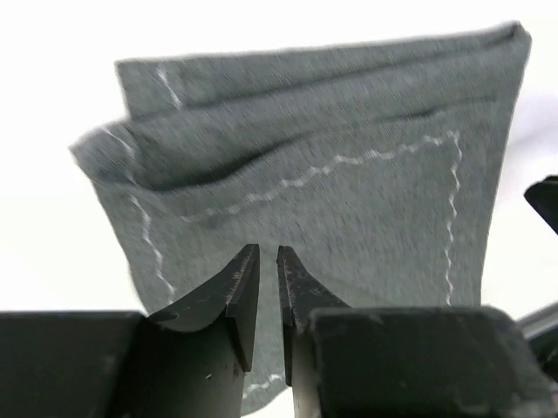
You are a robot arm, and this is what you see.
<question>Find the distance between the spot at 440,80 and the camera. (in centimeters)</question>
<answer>About 19.8 centimetres.</answer>
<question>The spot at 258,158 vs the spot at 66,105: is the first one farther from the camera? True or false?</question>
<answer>true</answer>
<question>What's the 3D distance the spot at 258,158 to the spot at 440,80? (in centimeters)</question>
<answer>Roughly 11.7 centimetres in a straight line.</answer>
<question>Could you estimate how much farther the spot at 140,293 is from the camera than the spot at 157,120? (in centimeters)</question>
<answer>Around 4.3 centimetres deeper.</answer>
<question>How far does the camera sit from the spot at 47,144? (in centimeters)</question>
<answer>Somewhere near 15.1 centimetres.</answer>
